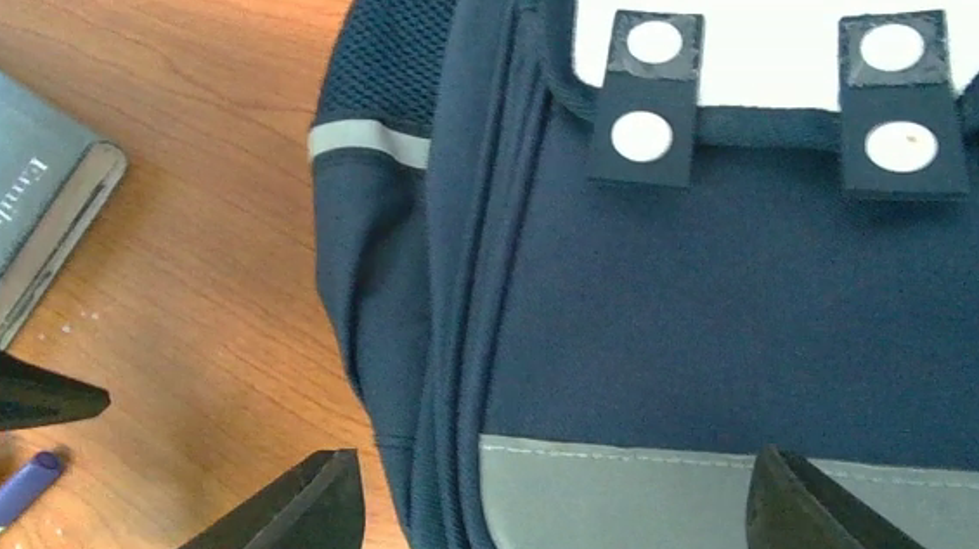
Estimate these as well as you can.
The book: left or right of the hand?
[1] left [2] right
[1]
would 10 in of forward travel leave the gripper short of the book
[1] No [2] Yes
[1]
